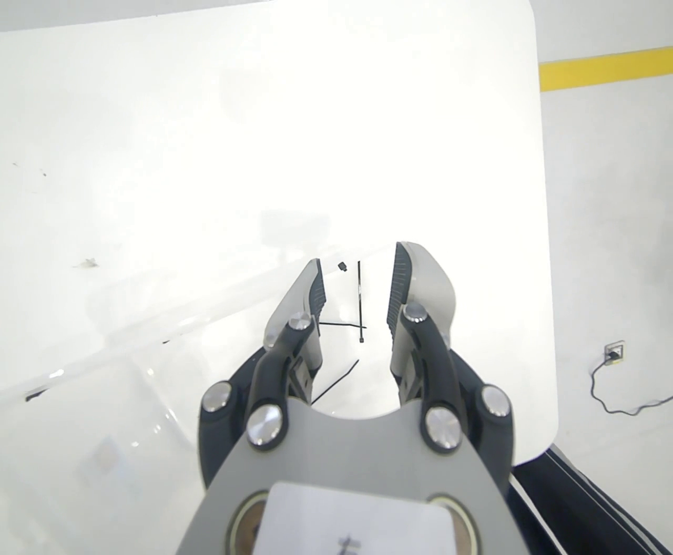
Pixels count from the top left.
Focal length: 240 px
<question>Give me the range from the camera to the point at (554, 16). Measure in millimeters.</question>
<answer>About 894 millimeters from the camera.</answer>
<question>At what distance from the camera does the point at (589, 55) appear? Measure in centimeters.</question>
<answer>The depth is 94.1 centimeters.</answer>
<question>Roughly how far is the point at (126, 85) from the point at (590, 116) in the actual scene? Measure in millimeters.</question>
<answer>Around 1466 millimeters.</answer>
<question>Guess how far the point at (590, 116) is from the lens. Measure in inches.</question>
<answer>That's 38.2 inches.</answer>
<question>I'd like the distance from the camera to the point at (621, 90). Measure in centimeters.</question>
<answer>It's roughly 96.8 centimeters from the lens.</answer>
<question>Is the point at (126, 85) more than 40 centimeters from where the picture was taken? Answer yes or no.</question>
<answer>No</answer>
